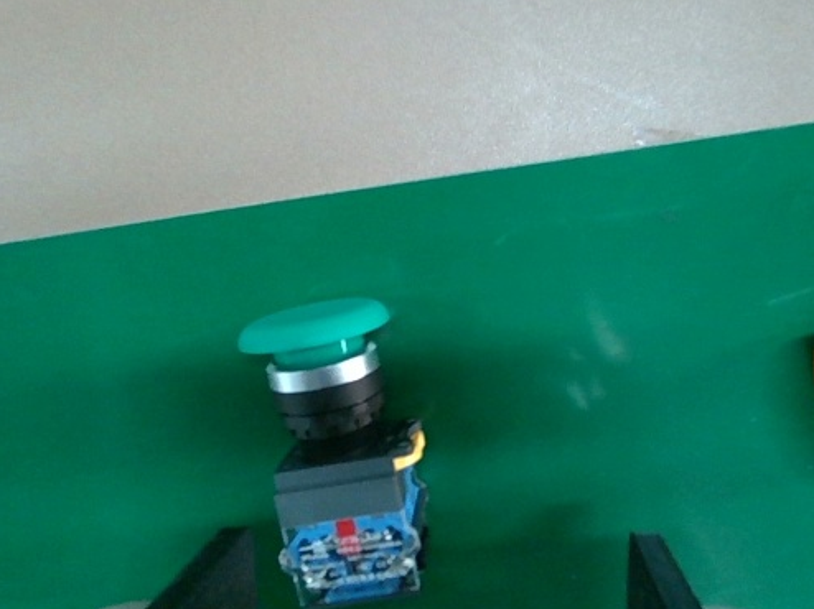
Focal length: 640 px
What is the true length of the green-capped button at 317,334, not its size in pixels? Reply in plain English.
Estimated 39mm.

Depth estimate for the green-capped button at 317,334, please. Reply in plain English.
About 162mm from the camera.

